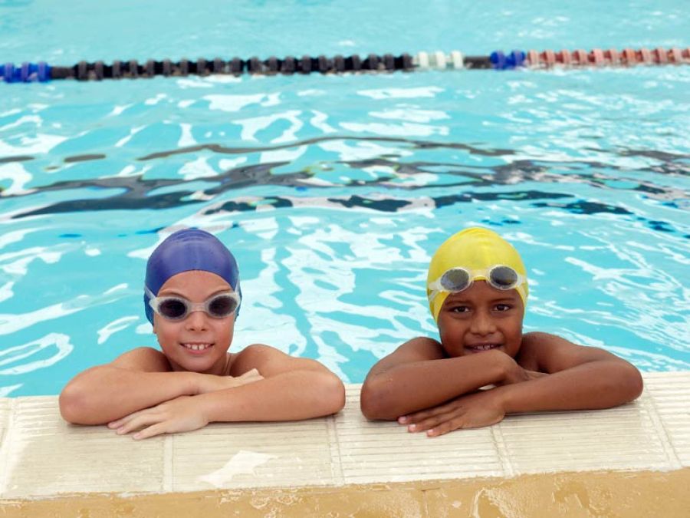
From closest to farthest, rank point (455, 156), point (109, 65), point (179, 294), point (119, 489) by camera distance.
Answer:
1. point (119, 489)
2. point (179, 294)
3. point (455, 156)
4. point (109, 65)

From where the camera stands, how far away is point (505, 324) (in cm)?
357

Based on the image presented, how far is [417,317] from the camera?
5.57 meters

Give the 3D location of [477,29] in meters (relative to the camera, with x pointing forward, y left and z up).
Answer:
(11.52, -1.56, 2.70)

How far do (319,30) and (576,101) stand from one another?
11.8 feet

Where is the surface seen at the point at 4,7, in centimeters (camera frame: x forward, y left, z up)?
(1233, 429, 317)

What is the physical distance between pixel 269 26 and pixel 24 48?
9.08 ft

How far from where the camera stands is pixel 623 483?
112 inches

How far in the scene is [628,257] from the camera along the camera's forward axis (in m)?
6.19

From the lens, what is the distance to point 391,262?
20.2ft

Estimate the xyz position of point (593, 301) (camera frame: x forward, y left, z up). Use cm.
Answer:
(568, -145, -25)

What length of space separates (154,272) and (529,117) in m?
5.88

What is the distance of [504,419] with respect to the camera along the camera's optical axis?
3.19 metres

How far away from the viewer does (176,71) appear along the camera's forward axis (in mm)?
9875

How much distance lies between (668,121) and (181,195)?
432cm

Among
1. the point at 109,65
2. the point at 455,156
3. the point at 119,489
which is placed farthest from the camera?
the point at 109,65

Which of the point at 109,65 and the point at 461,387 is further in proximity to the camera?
the point at 109,65

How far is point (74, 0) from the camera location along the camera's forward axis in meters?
12.5

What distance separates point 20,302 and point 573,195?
3834 mm

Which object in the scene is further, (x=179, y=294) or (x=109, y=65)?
(x=109, y=65)

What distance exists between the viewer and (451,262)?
3.70 m

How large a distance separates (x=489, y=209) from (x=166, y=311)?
385 cm

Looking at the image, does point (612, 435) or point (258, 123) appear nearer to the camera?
point (612, 435)
